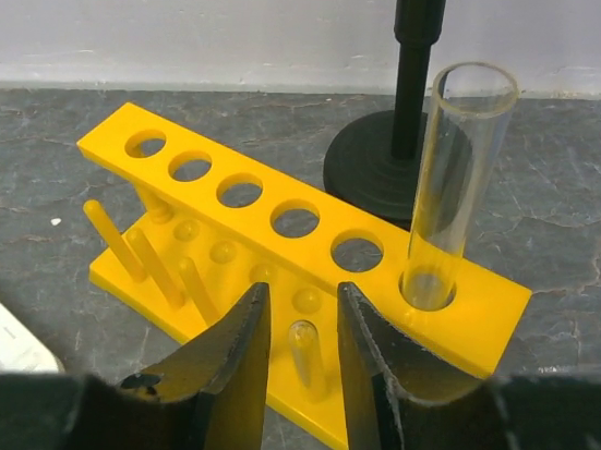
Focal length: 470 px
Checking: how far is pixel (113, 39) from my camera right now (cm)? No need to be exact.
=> 43 centimetres.
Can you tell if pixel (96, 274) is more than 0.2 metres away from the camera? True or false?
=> True.
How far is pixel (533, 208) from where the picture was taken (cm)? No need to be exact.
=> 31 centimetres.
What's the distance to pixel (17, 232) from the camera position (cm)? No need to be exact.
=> 34 centimetres.
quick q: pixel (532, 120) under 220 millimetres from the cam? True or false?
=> False.
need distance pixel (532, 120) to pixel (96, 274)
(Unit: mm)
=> 333 millimetres.
